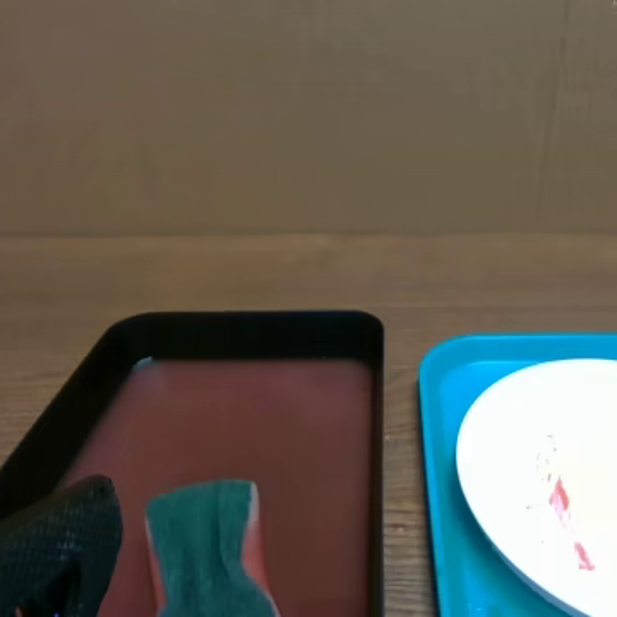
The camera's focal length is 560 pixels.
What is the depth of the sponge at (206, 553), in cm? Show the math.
Actual span ≈ 4.5 cm
Edges: (152, 562), (261, 546)
Span in the image = √((261 - 152)² + (562 - 546)²) = 110 px
Depth = focal length · actual span / span in the image = 560 · 4.5 / 110 = 22.9 cm
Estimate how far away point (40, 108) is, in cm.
54.0
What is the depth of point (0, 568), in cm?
6.7
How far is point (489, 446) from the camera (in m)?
0.31
